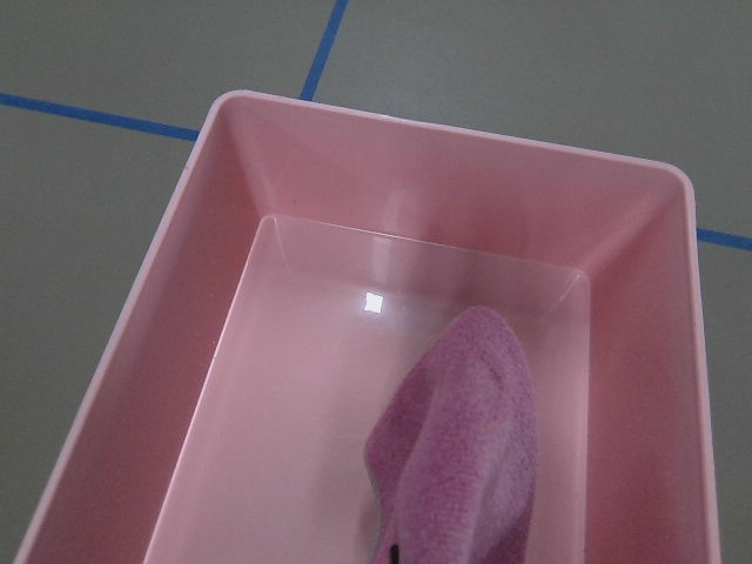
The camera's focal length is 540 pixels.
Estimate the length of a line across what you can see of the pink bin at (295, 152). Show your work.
True size: about 24.9 cm
Edges: (115, 328), (702, 328)
Size in the image = 702 - 115 = 587 px
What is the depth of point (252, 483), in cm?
28.9
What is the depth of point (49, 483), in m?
0.20
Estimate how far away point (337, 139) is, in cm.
29.4
